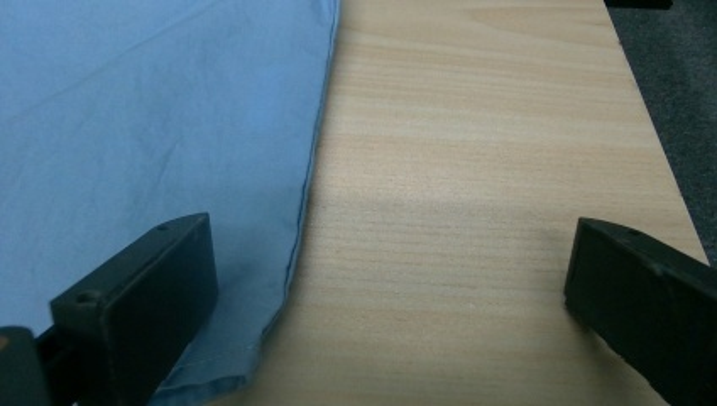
What's the distance to the shirt near [127, 127] from the camera position (mm)? A rough figure will do. Just the number. -> 121
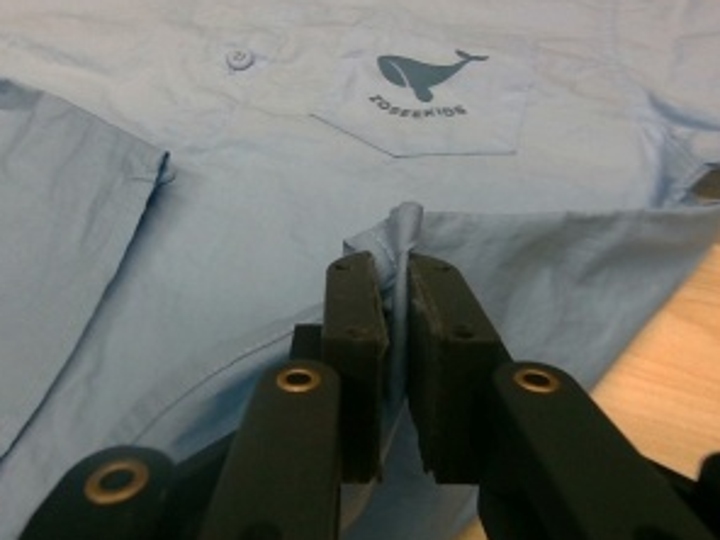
What's the distance to the point at [366, 341] from the camera position (mm)? A rough figure will do. Just the number. -> 77
